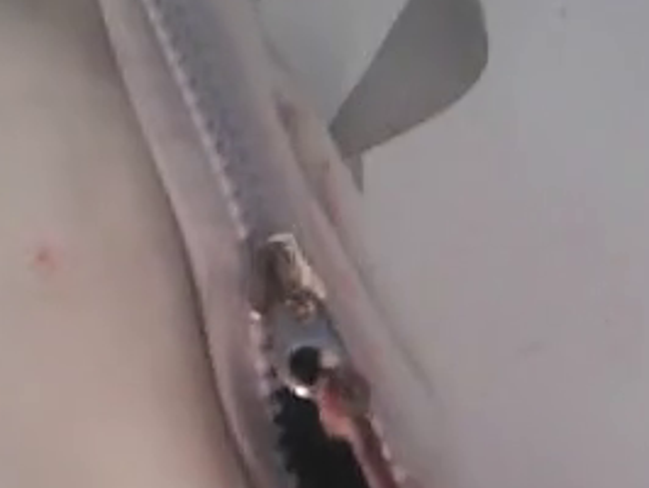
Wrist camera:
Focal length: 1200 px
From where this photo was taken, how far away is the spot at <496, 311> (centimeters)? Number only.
29.4
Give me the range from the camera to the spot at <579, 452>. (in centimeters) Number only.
29.4
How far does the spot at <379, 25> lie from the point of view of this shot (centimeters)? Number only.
30.0
